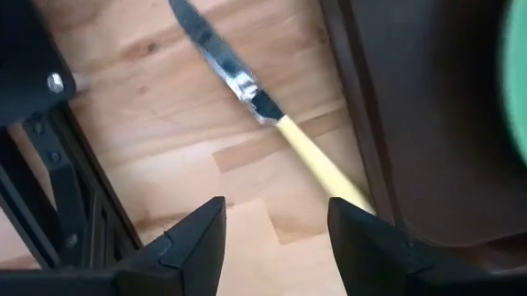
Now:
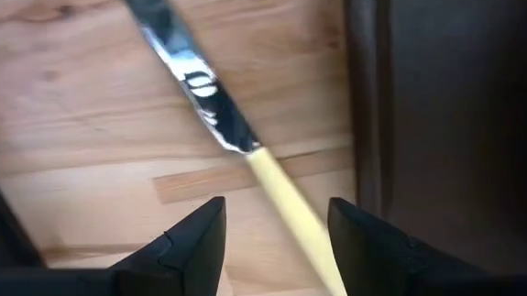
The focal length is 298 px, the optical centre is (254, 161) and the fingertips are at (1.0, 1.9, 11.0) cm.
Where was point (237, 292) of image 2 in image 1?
[283, 240]
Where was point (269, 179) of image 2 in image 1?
[296, 142]
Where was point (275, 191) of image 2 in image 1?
[301, 150]
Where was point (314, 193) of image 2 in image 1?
[330, 148]
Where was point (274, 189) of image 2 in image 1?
[300, 149]
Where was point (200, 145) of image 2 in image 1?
[244, 123]
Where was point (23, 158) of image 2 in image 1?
[123, 152]
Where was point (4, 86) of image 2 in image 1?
[113, 103]
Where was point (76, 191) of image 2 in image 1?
[160, 172]
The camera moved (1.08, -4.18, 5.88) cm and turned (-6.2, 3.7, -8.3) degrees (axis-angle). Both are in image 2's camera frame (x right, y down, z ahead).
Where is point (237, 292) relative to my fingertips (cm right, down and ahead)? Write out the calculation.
In image 1: (283, 240)
Lens distortion: small
With the camera's turn undone = (283, 240) rotated by (6.2, -3.7, 8.3) degrees = (254, 208)
Disparity in y = 208 - 292 = -84 px
Pixels from centre = 208 - 161 = 47 px
Depth = (focal length * move down - pixels from centre * move ahead) / disparity = (298 * (-4.18) - 47 * 5.88) / (-84) = (-1245.64 - 276.36) / (-84) = -1522 / (-84) = 18.1 cm
Right of the camera = (x - centre x) * depth / focal length = (237 - 254) * 18.1 / 298 = -1.0 cm
Down from the camera = (y - centre y) * depth / focal length = (292 - 161) * 18.1 / 298 = 8.0 cm
Offset = (right, down, depth) - fingertips = (-1.0, 8.0, 18.1) - (1.0, 1.9, 11.0) = (-2.0, 6.1, 7.1) cm
Would the fingertips close on that exact spot? no
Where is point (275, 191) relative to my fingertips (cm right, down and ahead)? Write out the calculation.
In image 1: (301, 150)
Lens distortion: small
With the camera's turn undone = (301, 150) rotated by (6.2, -3.7, 8.3) degrees = (285, 123)
Disparity in y = 123 - 191 = -68 px
Pixels from centre = 123 - 161 = -38 px
Depth = (focal length * move down - pixels from centre * move ahead) / disparity = (298 * (-4.18) - (-38) * 5.88) / (-68) = (-1245.64 - (-223.44)) / (-68) = -1022.2 / (-68) = 15.0 cm
Right of the camera = (x - centre x) * depth / focal length = (275 - 254) * 15.0 / 298 = 1.1 cm
Down from the camera = (y - centre y) * depth / focal length = (191 - 161) * 15.0 / 298 = 1.5 cm
Offset = (right, down, depth) - fingertips = (1.1, 1.5, 15.0) - (1.0, 1.9, 11.0) = (0.1, -0.4, 4.0) cm
Would the fingertips close on that exact spot? no
